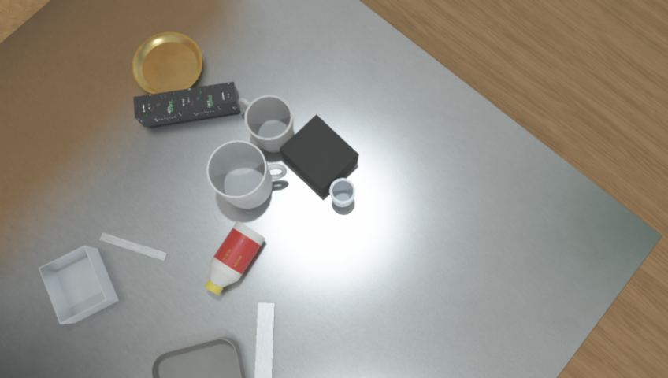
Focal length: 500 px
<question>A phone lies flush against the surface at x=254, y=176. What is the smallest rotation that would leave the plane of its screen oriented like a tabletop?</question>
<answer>Around 0°</answer>
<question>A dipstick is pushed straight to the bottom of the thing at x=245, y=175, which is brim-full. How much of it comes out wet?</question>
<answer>Around 104 mm</answer>
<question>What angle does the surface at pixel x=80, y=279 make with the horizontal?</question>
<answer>Around 0°</answer>
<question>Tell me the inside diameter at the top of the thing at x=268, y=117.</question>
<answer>Around 77 mm</answer>
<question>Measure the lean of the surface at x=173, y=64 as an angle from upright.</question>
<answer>Around 90°</answer>
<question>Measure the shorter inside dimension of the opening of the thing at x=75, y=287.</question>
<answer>Around 81 mm</answer>
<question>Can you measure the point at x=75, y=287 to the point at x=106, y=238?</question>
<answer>Around 100 mm</answer>
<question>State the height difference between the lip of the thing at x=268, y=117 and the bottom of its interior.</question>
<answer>Around 88 mm</answer>
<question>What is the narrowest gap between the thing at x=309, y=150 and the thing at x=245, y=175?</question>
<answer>Around 18 mm</answer>
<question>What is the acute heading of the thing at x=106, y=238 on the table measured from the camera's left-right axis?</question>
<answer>Around 17°</answer>
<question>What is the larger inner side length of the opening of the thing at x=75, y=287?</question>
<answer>Around 101 mm</answer>
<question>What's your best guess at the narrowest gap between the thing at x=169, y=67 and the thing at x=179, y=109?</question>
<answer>Around 6 mm</answer>
